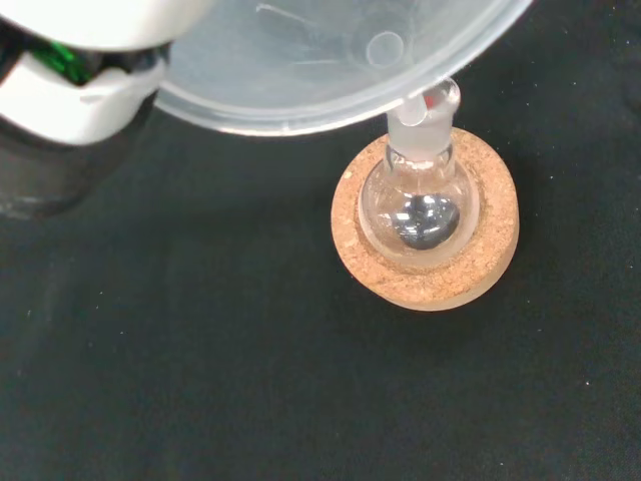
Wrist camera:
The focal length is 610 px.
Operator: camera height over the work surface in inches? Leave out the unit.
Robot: 10.9
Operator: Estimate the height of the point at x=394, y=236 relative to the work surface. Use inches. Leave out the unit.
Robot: 1.3
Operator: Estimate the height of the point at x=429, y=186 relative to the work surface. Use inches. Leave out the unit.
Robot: 2.1
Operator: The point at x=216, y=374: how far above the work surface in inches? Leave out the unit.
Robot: 0.0
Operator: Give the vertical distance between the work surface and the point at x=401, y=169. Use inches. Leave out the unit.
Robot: 2.7
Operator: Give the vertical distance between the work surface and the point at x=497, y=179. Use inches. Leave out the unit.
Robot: 1.2
